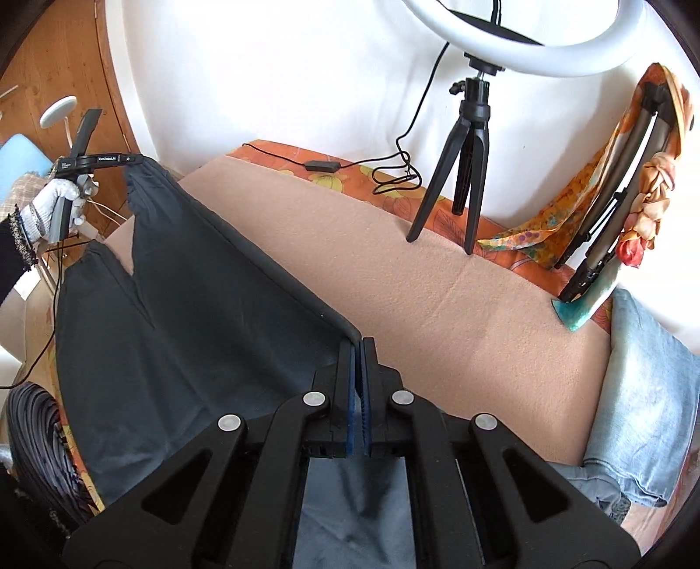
From the camera's point of view, is the soft peach blanket at x=437, y=296 or the spot at x=214, y=121 farther away?
the spot at x=214, y=121
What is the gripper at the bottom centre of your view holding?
Part of the dark grey garment
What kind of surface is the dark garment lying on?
It is lying on a flat surface covered with a peach-coloured cloth.
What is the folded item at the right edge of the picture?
It looks like a folded pair of light blue jeans.
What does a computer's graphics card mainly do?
It processes and produces the images shown on the screen.
For the small black tripod at x=463, y=166 and the spot at x=208, y=349, which is farther from the camera?
the small black tripod at x=463, y=166
